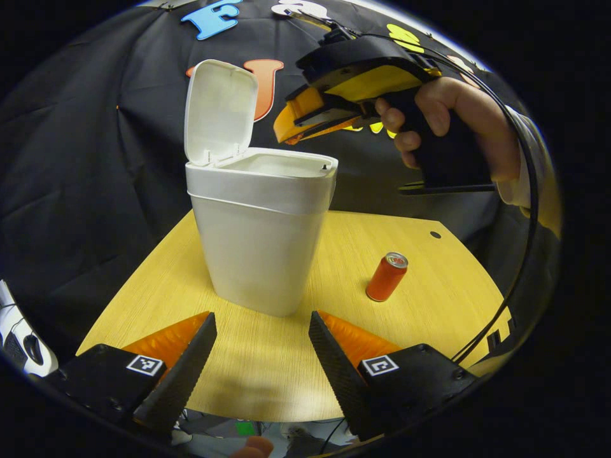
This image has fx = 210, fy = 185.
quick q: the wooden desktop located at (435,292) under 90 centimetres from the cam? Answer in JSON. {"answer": true}
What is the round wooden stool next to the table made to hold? There's no round wooden stool in view.
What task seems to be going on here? Someone seems to be using hand-held grippers to put things in a bin.
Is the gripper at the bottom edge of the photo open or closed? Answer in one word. Open
